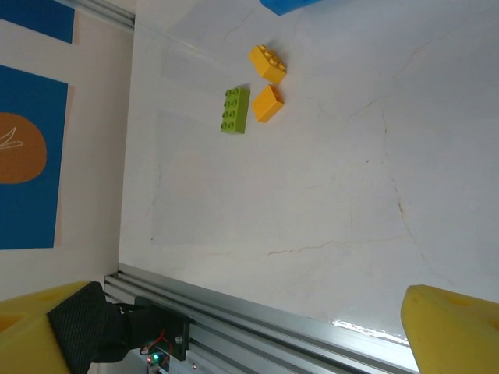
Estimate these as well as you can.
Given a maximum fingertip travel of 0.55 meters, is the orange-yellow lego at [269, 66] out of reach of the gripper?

No

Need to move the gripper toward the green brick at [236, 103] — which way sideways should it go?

Left

